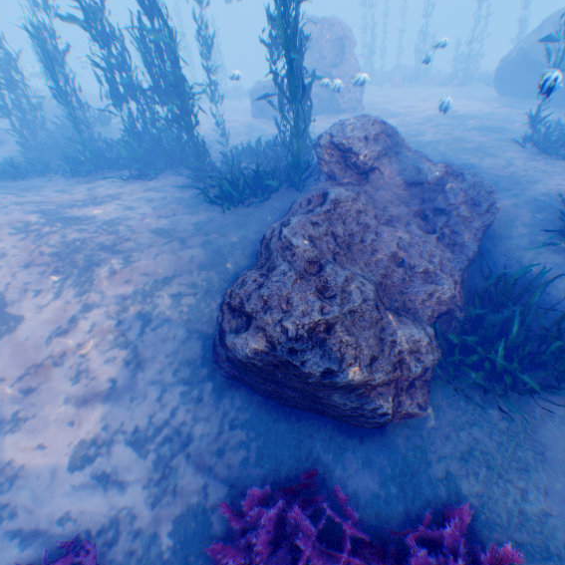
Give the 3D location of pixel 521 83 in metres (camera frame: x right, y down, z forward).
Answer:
(12.52, -10.42, 16.26)

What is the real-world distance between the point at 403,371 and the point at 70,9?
3479 inches

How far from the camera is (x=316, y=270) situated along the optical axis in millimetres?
4692

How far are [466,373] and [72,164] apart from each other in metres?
14.6

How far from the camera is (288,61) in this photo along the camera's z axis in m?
6.76

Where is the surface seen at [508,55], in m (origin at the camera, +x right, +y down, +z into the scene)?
(11.87, -11.90, 16.33)

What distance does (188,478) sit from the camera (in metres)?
4.77

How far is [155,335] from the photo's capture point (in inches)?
234

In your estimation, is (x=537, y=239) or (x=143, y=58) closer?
(x=537, y=239)

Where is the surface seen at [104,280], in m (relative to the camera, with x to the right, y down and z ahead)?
(-3.61, -0.04, 6.63)

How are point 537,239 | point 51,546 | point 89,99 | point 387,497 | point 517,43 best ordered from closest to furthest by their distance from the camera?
point 387,497 → point 51,546 → point 537,239 → point 517,43 → point 89,99

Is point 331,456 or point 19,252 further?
point 19,252

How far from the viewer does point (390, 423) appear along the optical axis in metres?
4.74

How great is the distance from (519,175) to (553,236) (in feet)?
11.3

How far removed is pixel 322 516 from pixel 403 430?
63.6 inches

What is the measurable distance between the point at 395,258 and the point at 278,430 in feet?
11.5

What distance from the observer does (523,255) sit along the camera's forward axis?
6.39 metres

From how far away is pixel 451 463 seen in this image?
13.8ft

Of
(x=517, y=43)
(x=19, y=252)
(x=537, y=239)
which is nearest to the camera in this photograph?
(x=537, y=239)

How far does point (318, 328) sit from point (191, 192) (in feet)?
23.2

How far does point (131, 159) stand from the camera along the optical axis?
11896 millimetres

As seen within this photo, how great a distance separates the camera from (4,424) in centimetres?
509

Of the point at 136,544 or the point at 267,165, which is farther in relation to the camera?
the point at 267,165
